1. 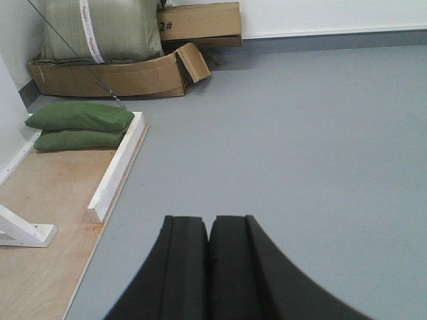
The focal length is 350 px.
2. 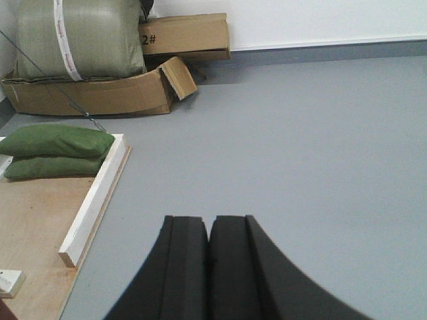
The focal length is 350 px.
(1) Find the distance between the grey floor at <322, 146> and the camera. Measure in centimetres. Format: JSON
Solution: {"answer_cm": 159}
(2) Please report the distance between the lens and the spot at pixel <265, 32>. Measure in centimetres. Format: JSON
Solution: {"answer_cm": 218}
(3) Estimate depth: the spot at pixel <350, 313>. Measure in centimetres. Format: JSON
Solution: {"answer_cm": 8}
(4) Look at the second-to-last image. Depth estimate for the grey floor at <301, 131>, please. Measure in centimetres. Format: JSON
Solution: {"answer_cm": 167}
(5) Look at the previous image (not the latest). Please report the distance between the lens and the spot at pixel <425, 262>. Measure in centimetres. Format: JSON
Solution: {"answer_cm": 109}
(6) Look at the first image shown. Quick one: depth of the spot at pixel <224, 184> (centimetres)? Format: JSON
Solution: {"answer_cm": 144}
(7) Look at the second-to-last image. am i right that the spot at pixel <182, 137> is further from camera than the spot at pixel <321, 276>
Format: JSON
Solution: {"answer": true}
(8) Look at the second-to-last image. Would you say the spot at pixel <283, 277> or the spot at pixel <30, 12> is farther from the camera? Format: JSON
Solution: {"answer": "spot at pixel <30, 12>"}
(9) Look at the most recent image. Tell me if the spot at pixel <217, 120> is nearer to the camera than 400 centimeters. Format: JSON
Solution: {"answer": true}
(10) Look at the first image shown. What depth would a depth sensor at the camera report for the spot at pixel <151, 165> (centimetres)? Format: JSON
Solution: {"answer_cm": 158}
